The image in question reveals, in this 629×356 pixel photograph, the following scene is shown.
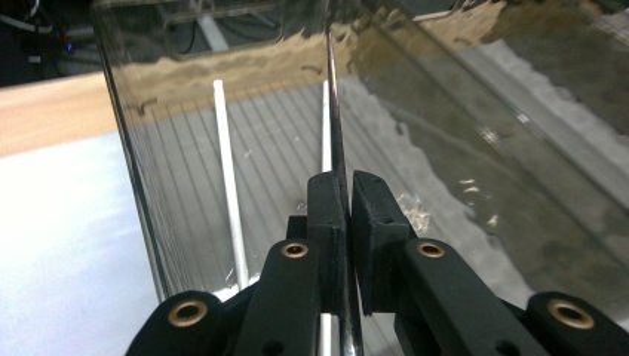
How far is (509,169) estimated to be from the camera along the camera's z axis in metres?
0.18

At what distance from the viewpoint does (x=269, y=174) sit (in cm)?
21.7

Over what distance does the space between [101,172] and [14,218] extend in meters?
0.05

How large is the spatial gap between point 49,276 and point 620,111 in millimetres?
404

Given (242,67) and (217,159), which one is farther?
(242,67)

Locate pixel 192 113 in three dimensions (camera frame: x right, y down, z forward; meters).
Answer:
(-0.091, -0.048, 0.239)

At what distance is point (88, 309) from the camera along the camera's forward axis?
0.523 feet

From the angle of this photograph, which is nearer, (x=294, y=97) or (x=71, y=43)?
(x=294, y=97)

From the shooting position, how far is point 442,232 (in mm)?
205

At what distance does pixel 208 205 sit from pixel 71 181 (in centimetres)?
8.5

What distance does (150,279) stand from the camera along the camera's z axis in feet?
0.56

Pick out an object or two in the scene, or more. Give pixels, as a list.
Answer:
- dark chopstick (336, 111)

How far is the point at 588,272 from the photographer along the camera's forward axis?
0.515 ft

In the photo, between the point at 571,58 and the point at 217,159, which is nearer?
the point at 217,159

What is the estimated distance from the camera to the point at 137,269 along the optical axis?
173 mm

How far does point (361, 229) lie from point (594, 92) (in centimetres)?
29.5

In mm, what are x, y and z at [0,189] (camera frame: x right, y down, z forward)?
(-185, 7, 189)

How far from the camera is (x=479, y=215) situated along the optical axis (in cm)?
20.7
